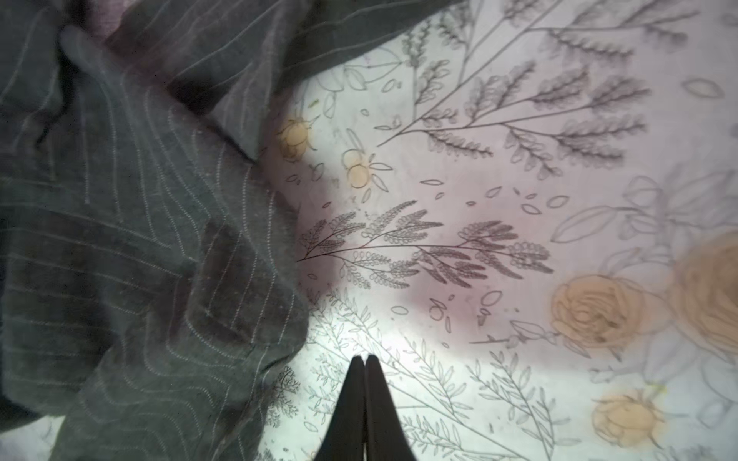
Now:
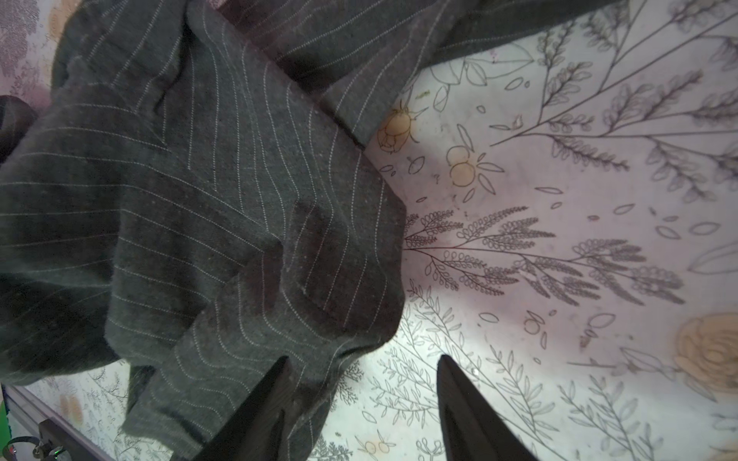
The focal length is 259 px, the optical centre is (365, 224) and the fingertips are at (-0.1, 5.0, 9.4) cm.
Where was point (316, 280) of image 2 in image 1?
[223, 299]
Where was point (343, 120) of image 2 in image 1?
[231, 136]
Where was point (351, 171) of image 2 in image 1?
[238, 187]
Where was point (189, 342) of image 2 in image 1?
[94, 384]
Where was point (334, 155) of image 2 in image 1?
[221, 172]
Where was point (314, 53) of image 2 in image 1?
[207, 72]
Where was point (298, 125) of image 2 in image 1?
[185, 146]
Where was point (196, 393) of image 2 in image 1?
[115, 436]
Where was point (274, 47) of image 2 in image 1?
[163, 70]
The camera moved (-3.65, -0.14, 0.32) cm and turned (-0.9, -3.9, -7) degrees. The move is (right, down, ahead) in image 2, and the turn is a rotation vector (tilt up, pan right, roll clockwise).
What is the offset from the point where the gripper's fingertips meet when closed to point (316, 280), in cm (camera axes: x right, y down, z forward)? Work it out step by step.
Match in image 1: (223, 299)
Lens distortion: small
Without the rotation = (223, 299) rotated by (0.9, 3.9, 7) degrees = (238, 276)
Shift in x = 238 - 316 = -78 px
Pixels from centre = 238 - 365 = -127 px
Depth = (focal length * move right - pixels from centre * move ahead) / shift = (259 * (-3.65) - (-127) * 0.32) / (-78) = (-945.35 - (-40.64)) / (-78) = -904.71 / (-78) = 11.6 cm
Right of the camera = (x - centre x) * depth / focal length = (316 - 365) * 11.6 / 259 = -2.2 cm
Down from the camera = (y - centre y) * depth / focal length = (280 - 224) * 11.6 / 259 = 2.5 cm
Offset = (right, down, depth) - fingertips = (-2.2, 2.5, 11.6) - (-0.1, 5.0, 9.4) = (-2.1, -2.5, 2.2) cm
Between the fingers? no
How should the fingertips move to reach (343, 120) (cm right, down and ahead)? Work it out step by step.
Match in image 1: (231, 136)
Lens distortion: small
Without the rotation = (231, 136) rotated by (0.9, 3.9, 7) degrees = (263, 120)
Shift in x = 263 - 343 = -80 px
Pixels from centre = 263 - 365 = -102 px
Depth = (focal length * move right - pixels from centre * move ahead) / shift = (259 * (-3.65) - (-102) * 0.32) / (-80) = (-945.35 - (-32.64)) / (-80) = -912.71 / (-80) = 11.4 cm
Right of the camera ~ -1.0 cm
Down from the camera ~ -4.3 cm
Offset = (right, down, depth) - fingertips = (-1.0, -4.3, 11.4) - (-0.1, 5.0, 9.4) = (-0.9, -9.3, 2.0) cm
Between the fingers? no
